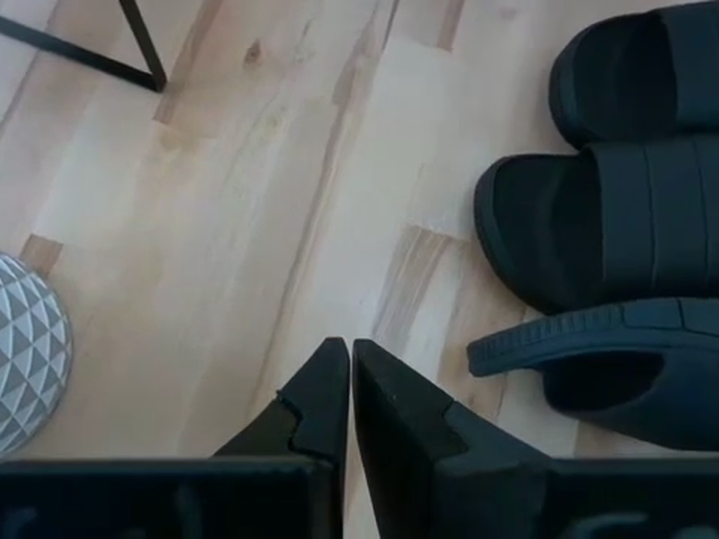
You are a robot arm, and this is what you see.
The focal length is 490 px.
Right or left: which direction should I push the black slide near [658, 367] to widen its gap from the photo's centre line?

right

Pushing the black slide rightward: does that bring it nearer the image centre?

no

